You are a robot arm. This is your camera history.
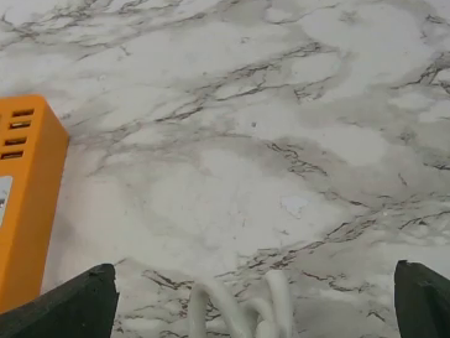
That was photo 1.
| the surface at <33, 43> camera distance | 38.9 centimetres |
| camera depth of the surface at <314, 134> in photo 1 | 29.1 centimetres |
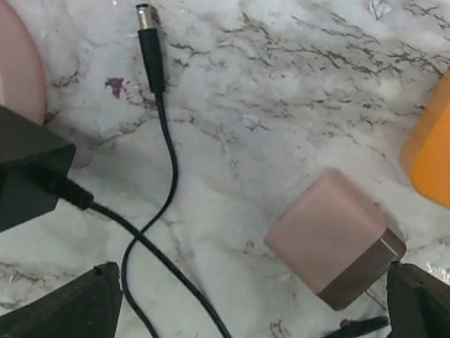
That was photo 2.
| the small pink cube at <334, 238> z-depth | 18.7 centimetres |
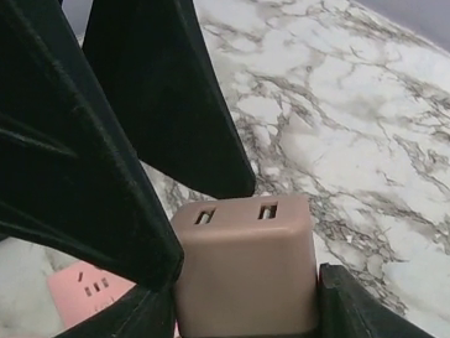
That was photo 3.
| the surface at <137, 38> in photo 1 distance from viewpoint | 37.6 centimetres |
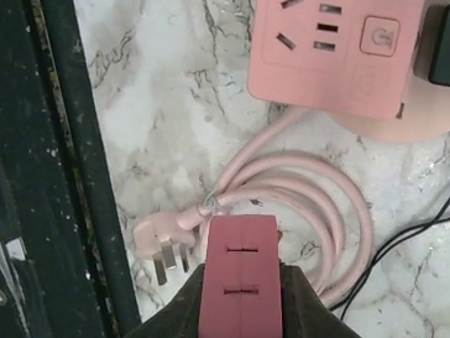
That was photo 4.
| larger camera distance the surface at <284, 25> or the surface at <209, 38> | the surface at <209, 38> |
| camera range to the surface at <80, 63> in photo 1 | 36.6 centimetres |
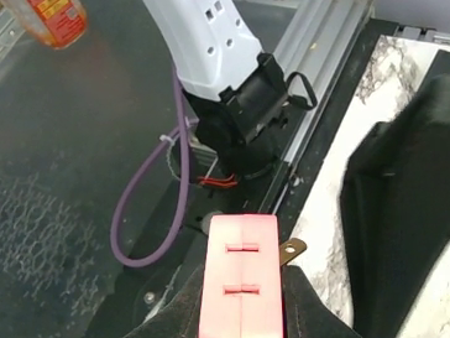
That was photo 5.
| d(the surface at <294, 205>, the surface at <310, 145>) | 7.9 centimetres |
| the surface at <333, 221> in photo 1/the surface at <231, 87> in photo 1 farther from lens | the surface at <231, 87> in photo 1 |
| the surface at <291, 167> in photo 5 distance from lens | 54.0 centimetres |
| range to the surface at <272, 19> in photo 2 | 20.3 centimetres |
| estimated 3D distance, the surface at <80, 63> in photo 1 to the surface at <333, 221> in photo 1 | 22.1 centimetres |
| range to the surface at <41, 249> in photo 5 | 56.9 centimetres |
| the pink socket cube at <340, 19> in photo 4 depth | 17.4 centimetres |
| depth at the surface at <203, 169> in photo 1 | 28.6 centimetres |
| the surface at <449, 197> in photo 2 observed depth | 16.9 centimetres |
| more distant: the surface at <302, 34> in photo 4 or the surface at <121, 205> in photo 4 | the surface at <121, 205> in photo 4 |
